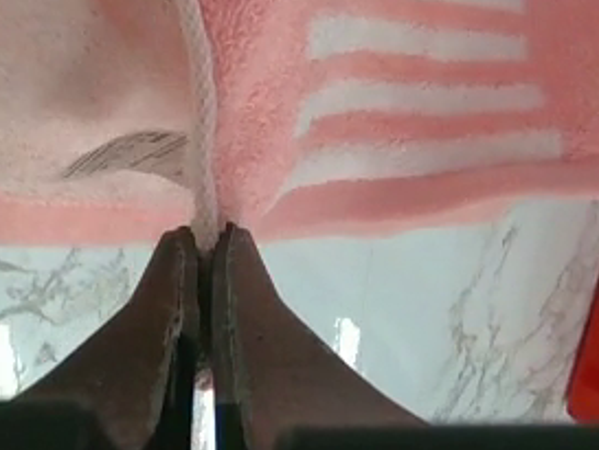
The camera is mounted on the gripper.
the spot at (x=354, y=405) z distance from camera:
0.080 metres
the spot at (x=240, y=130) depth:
0.169 metres
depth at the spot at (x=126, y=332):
0.096 metres
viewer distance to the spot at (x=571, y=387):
0.506 metres
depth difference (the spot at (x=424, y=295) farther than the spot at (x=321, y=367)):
0.278 metres
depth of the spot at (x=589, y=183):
0.259 metres
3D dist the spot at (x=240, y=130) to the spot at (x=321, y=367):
0.088 metres
